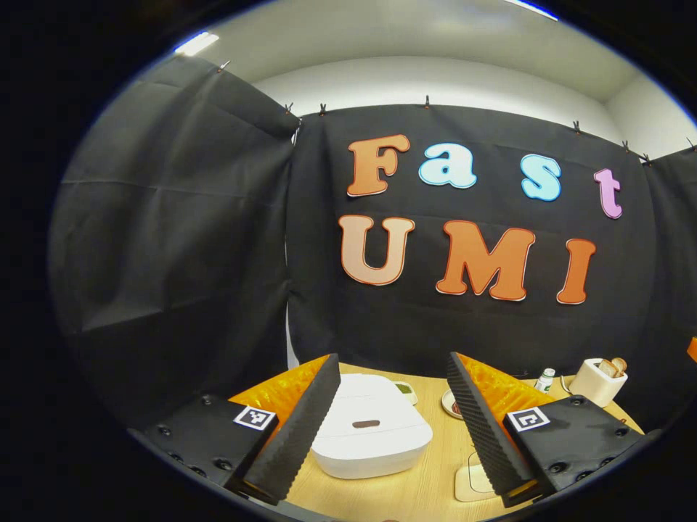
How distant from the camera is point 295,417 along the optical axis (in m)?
0.071

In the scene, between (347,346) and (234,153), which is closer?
(234,153)

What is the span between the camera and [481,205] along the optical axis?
29.73 inches

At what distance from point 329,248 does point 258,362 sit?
667 millimetres

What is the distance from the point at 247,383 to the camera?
2.581ft

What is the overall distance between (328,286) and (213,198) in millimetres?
650

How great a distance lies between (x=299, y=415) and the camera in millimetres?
73

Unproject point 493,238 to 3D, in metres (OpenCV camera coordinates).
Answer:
(0.532, -0.096, 0.736)

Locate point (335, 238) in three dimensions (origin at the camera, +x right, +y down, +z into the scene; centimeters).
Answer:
(-5.9, -11.2, 103.5)

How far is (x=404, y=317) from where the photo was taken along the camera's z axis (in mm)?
882

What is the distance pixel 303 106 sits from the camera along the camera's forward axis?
3.608 feet

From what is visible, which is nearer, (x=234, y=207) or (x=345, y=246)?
(x=234, y=207)

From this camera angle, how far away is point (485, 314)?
2.439ft

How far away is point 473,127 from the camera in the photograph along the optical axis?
75.4 centimetres

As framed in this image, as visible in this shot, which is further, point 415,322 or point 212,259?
point 415,322

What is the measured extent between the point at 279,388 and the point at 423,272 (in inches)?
32.30

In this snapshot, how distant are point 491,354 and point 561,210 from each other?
731mm

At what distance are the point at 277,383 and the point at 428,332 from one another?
85.4cm

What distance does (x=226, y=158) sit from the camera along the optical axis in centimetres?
73.6

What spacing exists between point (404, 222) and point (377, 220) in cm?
11.4

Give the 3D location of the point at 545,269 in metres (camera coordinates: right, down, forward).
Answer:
(0.733, 0.037, 0.641)
